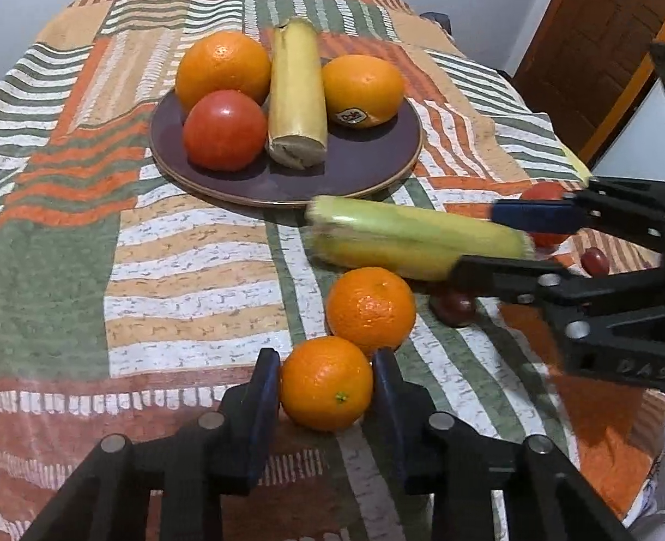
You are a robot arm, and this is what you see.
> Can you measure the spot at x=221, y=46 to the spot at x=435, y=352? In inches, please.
about 8.5 in
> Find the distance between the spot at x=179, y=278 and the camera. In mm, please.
about 147 mm
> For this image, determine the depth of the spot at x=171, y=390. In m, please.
about 0.116 m
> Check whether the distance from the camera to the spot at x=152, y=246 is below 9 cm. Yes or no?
no
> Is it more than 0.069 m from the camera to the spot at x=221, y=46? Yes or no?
yes
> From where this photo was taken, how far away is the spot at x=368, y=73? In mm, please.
about 200 mm
